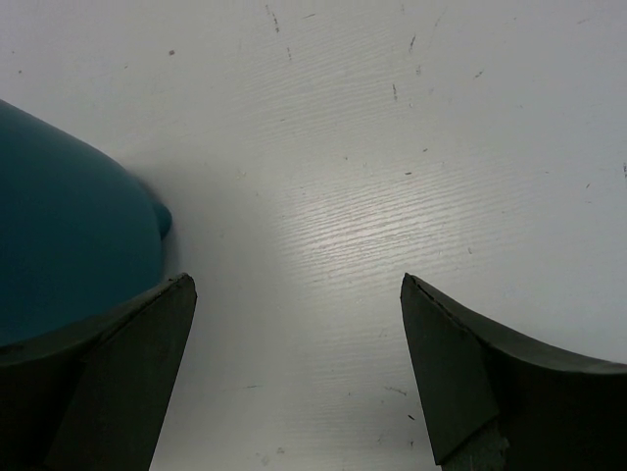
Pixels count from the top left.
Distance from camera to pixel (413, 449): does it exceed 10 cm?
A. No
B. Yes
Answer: B
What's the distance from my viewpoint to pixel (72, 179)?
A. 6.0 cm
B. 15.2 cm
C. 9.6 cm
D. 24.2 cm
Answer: D
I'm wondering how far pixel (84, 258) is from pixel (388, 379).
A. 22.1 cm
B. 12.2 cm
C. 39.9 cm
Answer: A
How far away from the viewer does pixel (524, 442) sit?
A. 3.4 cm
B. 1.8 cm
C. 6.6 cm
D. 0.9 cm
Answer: C
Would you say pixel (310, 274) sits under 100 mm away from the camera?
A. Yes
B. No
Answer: B
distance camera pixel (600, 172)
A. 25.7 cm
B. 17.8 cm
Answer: A
